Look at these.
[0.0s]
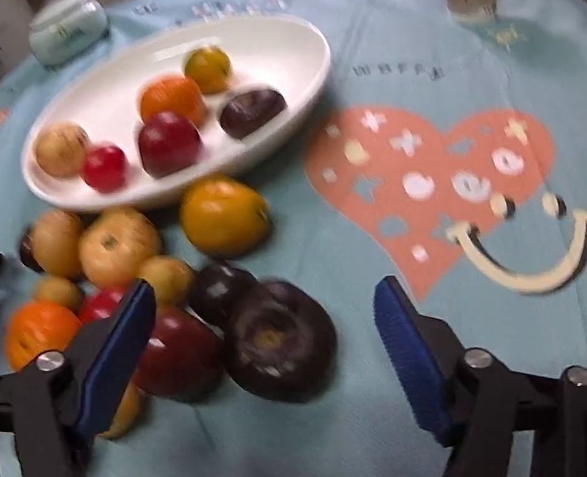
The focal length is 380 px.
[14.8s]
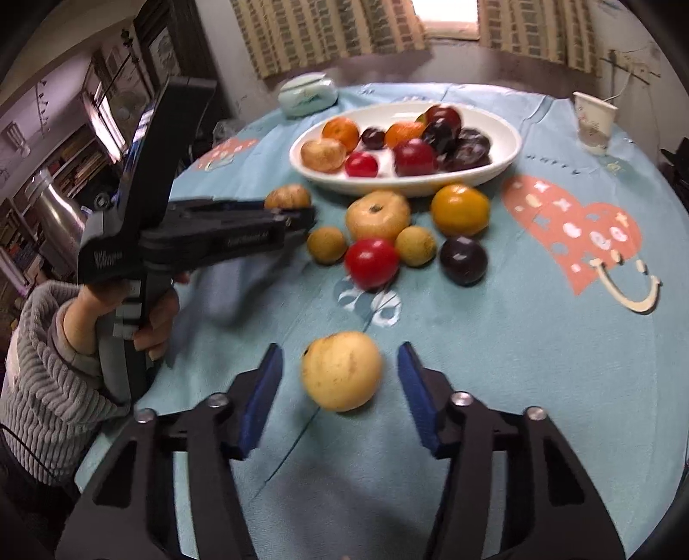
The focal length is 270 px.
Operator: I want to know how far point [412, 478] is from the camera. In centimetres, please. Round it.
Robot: 9 cm
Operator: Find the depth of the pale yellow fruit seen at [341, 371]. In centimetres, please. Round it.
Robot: 10 cm
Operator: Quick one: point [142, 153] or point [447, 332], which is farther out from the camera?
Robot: Point [447, 332]
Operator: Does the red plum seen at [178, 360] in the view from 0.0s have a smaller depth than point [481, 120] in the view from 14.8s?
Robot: Yes
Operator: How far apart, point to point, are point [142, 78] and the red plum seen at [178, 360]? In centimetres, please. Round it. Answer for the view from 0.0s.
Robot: 30 cm
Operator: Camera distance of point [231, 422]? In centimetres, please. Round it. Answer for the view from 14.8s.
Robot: 7 cm
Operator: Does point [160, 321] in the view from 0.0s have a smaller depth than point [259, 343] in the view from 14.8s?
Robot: Yes
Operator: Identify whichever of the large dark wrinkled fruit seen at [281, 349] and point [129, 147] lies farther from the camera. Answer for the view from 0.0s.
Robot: Point [129, 147]
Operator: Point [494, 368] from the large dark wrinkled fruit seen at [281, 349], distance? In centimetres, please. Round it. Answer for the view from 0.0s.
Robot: 8 cm
